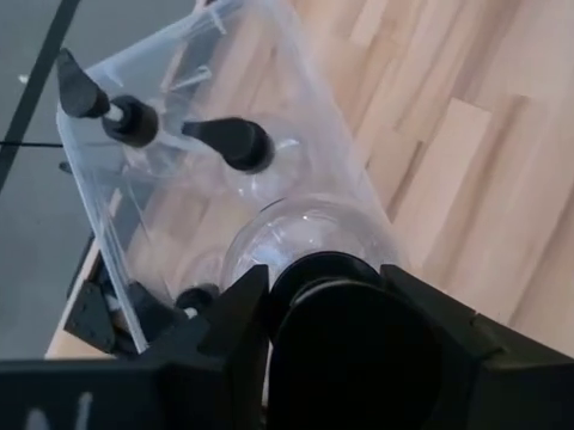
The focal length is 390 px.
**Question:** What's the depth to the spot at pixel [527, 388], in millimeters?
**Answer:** Approx. 48 mm

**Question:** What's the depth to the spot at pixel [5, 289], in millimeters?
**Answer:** Approx. 1424 mm

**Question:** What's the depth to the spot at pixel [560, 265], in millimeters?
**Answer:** Approx. 355 mm

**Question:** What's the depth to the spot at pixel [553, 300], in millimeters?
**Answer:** Approx. 355 mm

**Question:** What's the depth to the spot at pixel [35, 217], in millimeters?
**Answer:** Approx. 1412 mm

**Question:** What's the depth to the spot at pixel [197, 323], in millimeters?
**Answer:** Approx. 71 mm

